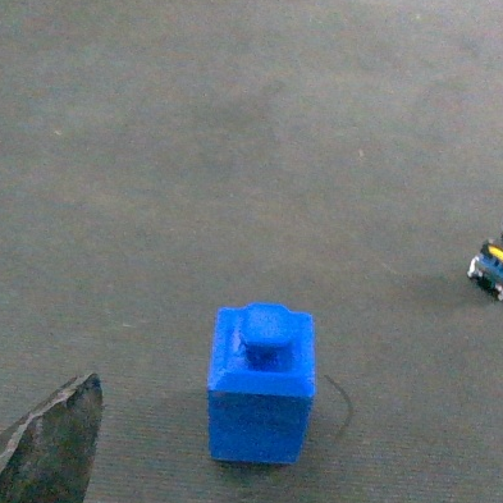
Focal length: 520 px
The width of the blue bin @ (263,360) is 5 cm.
